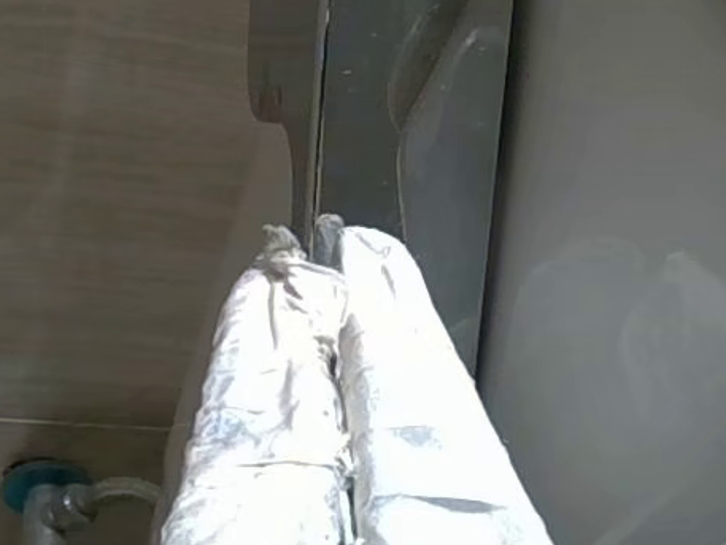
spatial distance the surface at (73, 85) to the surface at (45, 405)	22.9cm
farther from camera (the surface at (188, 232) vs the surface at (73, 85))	the surface at (188, 232)
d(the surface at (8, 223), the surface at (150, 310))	9.3cm
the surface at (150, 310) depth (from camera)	50.8cm
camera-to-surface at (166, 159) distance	43.1cm
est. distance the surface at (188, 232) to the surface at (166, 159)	4.7cm
